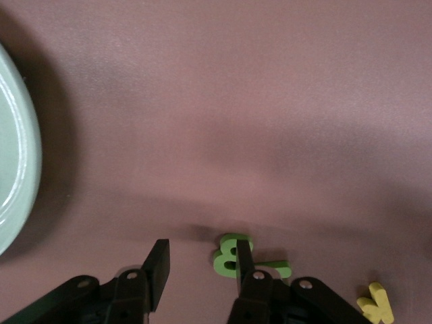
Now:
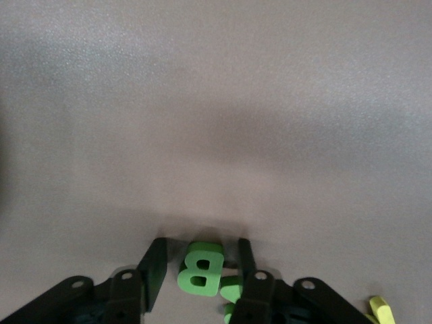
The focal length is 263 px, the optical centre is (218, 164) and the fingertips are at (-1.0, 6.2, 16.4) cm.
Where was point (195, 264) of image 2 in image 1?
[229, 251]
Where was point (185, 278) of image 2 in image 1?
[220, 263]
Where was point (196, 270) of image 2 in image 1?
[230, 256]
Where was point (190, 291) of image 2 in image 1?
[224, 274]
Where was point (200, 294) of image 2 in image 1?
[231, 277]
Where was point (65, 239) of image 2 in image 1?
[122, 228]
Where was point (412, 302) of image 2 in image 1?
[404, 288]
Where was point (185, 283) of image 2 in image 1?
[219, 267]
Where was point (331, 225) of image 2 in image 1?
[330, 221]
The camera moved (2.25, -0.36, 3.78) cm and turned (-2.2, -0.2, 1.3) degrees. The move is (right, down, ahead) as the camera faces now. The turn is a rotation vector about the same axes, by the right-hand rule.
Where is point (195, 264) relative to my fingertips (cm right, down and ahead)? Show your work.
Same point in image 1: (229, 251)
Lens distortion: small
Corrected for the turn = (229, 251) rotated by (2.2, 0.2, -1.3) degrees = (232, 240)
Parallax in x = 232 − 195 = 37 px
Pixels from centre = 232 − 218 = 14 px
Depth = (focal length × move right − pixels from centre × move ahead) ÷ parallax = (263 × 2.25 − 14 × 3.78) ÷ 37 = (591.75 − 52.92) ÷ 37 = 538.83 ÷ 37 = 14.6 cm
Right of the camera = (x − centre x) × depth ÷ focal length = (195 − 218) × 14.6 ÷ 263 = -1.3 cm
Down from the camera = (y − centre y) × depth ÷ focal length = (264 − 164) × 14.6 ÷ 263 = 5.6 cm
From the fingertips = (right, down, depth) − fingertips = (-1.3, 5.6, 14.6) − (-1.0, 6.2, 16.4) = (-0.3, -0.6, -1.8) cm
Between the fingers? yes
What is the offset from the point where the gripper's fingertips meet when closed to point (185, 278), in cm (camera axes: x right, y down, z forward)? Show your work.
Same point in image 1: (220, 263)
Lens distortion: small
Corrected for the turn = (220, 263) rotated by (2.2, 0.2, -1.3) degrees = (223, 252)
Parallax in x = 223 − 185 = 38 px
Pixels from centre = 223 − 218 = 5 px
Depth = (focal length × move right − pixels from centre × move ahead) ÷ parallax = (263 × 2.25 − 5 × 3.78) ÷ 38 = (591.75 − 18.9) ÷ 38 = 572.85 ÷ 38 = 15.1 cm
Right of the camera = (x − centre x) × depth ÷ focal length = (185 − 218) × 15.1 ÷ 263 = -1.9 cm
Down from the camera = (y − centre y) × depth ÷ focal length = (278 − 164) × 15.1 ÷ 263 = 6.5 cm
From the fingertips = (right, down, depth) − fingertips = (-1.9, 6.5, 15.1) − (-1.0, 6.2, 16.4) = (-0.9, 0.3, -1.3) cm
Between the fingers? yes
